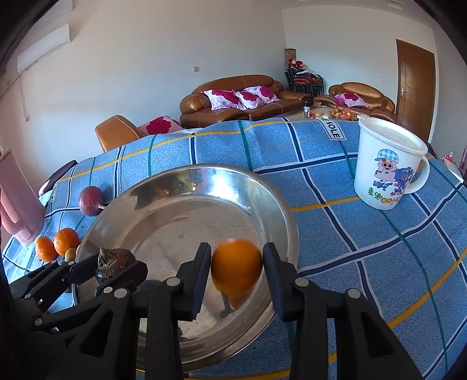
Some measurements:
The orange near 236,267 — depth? 0.102 meters
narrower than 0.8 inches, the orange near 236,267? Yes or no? No
